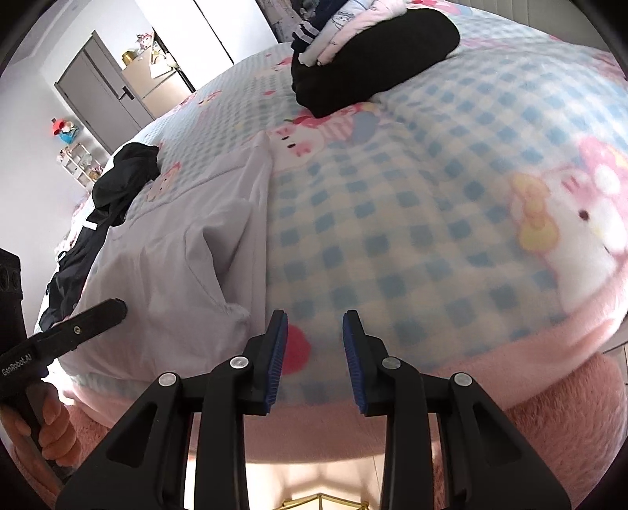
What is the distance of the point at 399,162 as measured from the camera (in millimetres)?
177

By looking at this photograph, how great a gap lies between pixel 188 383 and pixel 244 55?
2132 mm

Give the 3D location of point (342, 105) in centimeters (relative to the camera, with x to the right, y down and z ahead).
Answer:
(4.5, -21.8, 30.0)

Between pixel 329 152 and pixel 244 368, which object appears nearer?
pixel 244 368

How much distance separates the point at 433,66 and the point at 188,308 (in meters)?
0.40

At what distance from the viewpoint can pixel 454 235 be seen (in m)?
0.13

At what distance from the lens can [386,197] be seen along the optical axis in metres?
0.16

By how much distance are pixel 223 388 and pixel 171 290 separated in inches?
4.14

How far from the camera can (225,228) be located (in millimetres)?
169

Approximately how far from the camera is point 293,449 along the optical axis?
10.7 cm

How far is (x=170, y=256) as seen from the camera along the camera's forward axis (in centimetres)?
14.9

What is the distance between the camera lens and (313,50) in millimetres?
263

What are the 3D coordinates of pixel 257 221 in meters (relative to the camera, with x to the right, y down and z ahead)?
(-0.044, -0.027, 0.191)

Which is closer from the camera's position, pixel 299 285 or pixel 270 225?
pixel 299 285

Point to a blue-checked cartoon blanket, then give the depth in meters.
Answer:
[431, 235], 0.136 meters

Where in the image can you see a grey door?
(97, 97)

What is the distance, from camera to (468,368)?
0.302ft

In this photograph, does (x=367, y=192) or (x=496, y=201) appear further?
(x=367, y=192)

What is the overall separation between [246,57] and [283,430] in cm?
214.9
